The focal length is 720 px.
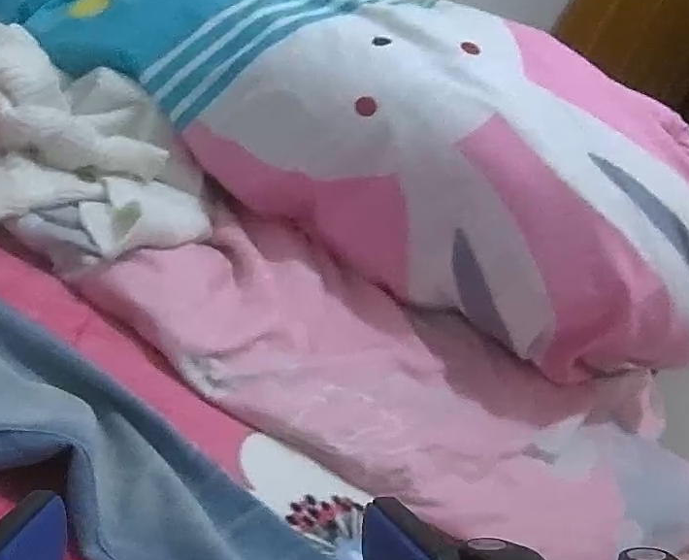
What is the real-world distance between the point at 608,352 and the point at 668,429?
139.1cm

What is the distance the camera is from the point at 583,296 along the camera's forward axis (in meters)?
0.709

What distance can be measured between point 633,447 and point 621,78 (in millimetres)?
1949

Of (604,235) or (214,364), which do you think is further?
(604,235)

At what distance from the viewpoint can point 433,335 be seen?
2.563ft

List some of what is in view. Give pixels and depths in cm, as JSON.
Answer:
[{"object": "crumpled white garment", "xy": [57, 148], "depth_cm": 62.3}]

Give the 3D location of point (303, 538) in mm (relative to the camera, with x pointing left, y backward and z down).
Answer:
(25, -472, 175)

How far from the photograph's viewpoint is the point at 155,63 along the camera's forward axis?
0.727 meters

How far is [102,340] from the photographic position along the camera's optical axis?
1.848 ft

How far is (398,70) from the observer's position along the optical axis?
0.708m

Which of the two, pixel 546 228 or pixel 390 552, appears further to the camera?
pixel 546 228

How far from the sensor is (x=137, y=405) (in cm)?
47.4

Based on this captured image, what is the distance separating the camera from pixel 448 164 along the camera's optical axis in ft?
2.287

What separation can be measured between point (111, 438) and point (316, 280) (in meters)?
0.331

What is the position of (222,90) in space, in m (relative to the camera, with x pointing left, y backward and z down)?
(0.120, -0.722, -0.196)

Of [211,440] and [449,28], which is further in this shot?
[449,28]

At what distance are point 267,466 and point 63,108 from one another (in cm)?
38.3

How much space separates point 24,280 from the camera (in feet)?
1.873
